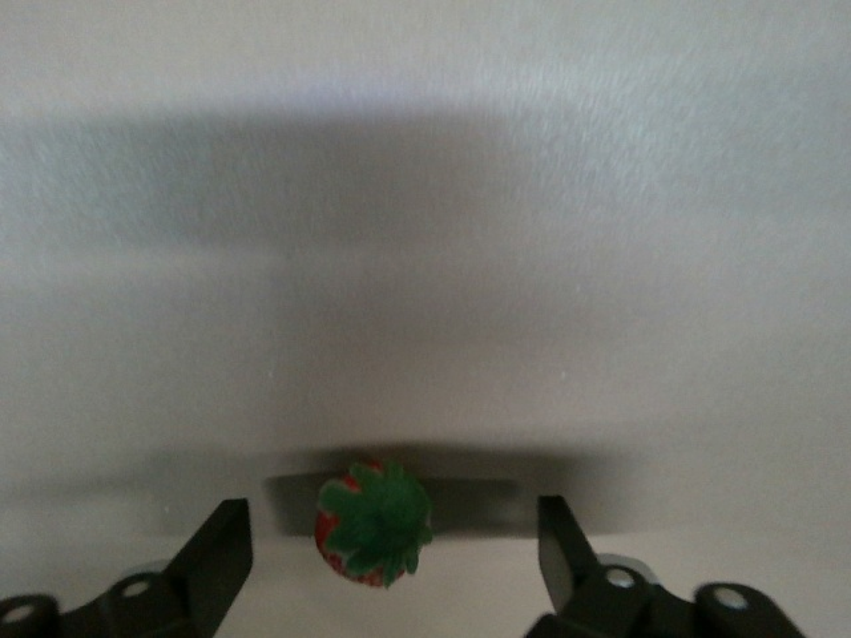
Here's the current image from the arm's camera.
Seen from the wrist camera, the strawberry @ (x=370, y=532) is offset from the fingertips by five millimetres to the left.
